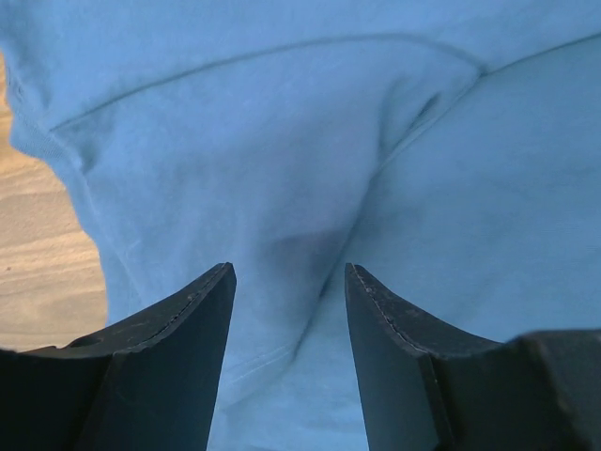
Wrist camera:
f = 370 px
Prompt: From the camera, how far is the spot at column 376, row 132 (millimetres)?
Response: 162 mm

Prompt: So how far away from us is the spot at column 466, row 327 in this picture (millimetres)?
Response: 172 mm

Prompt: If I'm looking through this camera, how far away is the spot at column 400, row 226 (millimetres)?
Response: 170 mm

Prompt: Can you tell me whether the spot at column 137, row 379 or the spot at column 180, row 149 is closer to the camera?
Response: the spot at column 137, row 379

